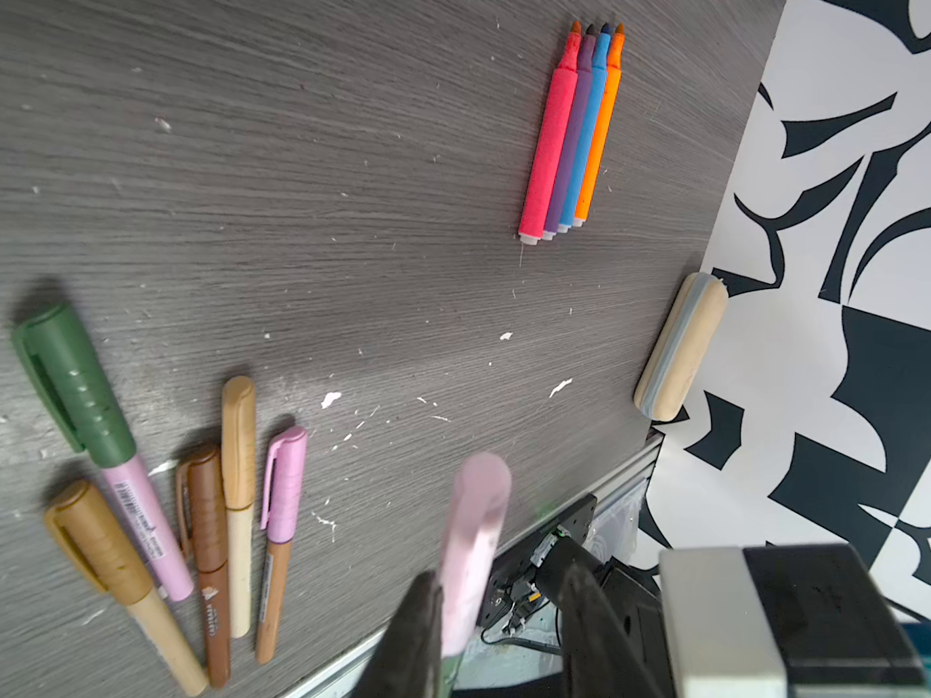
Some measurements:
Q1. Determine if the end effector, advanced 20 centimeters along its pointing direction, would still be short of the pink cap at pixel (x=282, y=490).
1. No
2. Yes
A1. 1

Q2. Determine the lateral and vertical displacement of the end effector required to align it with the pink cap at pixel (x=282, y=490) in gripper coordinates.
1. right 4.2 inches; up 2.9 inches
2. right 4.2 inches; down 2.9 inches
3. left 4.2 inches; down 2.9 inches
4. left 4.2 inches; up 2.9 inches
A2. 3

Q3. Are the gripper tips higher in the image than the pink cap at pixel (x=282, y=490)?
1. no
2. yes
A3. 1

